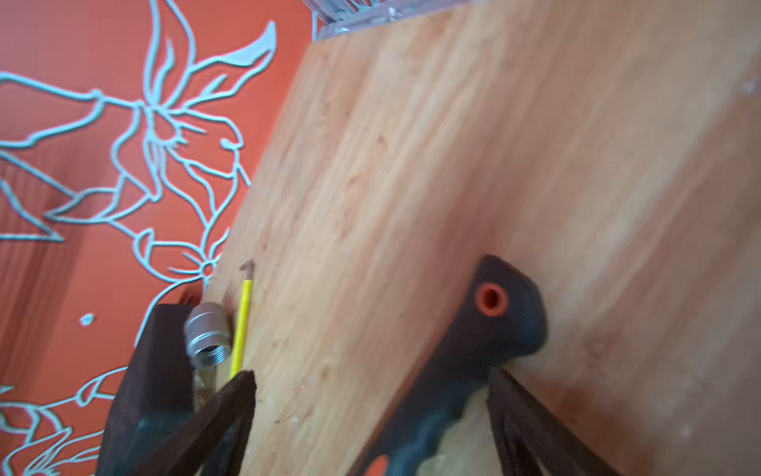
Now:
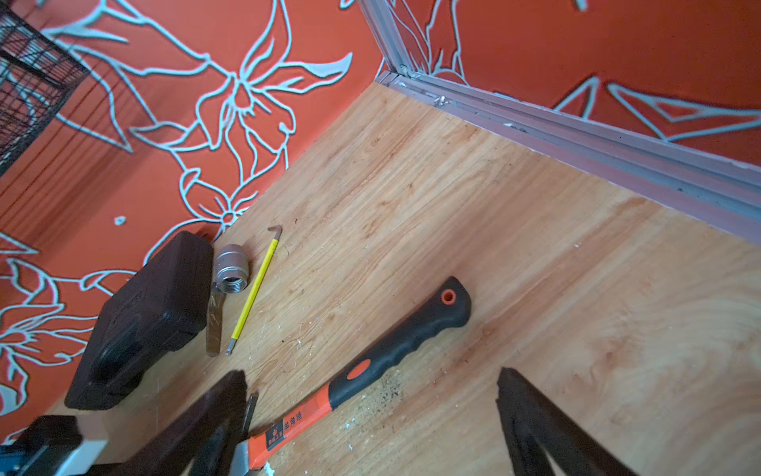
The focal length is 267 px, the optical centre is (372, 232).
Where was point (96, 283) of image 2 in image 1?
[95, 393]
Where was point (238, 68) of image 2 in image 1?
[142, 93]
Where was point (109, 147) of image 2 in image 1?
[34, 245]
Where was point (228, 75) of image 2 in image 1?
[134, 106]
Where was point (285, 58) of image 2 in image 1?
[195, 59]
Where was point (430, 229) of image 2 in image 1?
[425, 188]
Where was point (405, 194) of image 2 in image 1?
[377, 154]
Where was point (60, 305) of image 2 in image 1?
[66, 429]
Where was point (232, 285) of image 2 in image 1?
[213, 355]
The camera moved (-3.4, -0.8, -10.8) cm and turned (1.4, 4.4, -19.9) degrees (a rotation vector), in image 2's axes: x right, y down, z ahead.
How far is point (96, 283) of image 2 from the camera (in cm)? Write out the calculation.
Same point in image 1: (95, 393)
Lens distortion: small, but non-square pixels can throw off triangulation
Depth by eye ≈ 52.5 cm
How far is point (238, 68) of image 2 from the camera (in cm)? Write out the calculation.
Same point in image 1: (142, 93)
Lens distortion: small, but non-square pixels can throw off triangulation
Depth by eye ≈ 44.9 cm
